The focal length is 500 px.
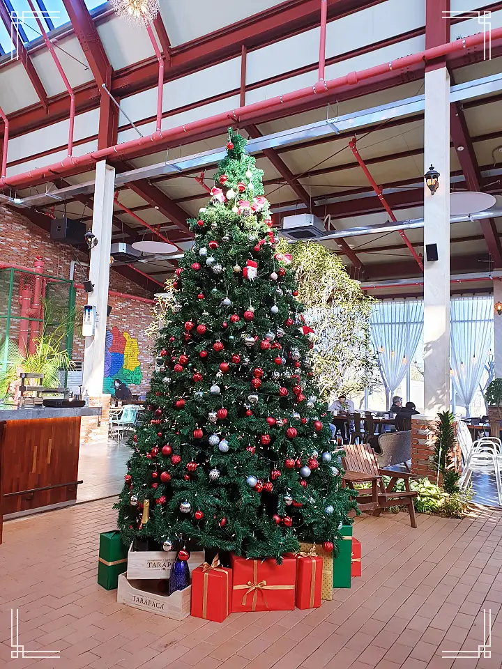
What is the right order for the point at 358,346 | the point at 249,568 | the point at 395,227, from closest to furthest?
the point at 249,568, the point at 358,346, the point at 395,227

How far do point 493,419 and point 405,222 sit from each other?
389 cm

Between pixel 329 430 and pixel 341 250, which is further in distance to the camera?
pixel 341 250

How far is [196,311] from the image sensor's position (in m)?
3.17

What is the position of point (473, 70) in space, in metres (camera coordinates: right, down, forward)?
(2.98, -3.55, 6.75)

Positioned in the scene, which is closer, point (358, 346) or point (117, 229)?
point (358, 346)

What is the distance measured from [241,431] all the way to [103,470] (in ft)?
14.5

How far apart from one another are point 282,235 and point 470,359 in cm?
688

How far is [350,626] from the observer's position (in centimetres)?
262

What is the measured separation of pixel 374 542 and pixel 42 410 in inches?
118

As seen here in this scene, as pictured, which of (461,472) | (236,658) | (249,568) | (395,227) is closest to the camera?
(236,658)

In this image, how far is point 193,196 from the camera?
11289 millimetres

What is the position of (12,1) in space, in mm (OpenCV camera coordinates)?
(-4195, -5861, 8836)

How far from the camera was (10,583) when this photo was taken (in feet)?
9.99

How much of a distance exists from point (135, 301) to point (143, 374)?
7.60 ft

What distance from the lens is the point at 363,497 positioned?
483 cm

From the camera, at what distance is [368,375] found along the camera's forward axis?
28.0 ft

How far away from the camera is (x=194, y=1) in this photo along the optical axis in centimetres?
785

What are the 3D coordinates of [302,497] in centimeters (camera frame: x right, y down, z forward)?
(30, 95, 294)

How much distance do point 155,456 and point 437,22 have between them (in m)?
6.08

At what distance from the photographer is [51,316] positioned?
10.6m

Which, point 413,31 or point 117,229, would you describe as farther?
point 117,229

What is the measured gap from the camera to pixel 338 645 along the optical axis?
2.42 metres
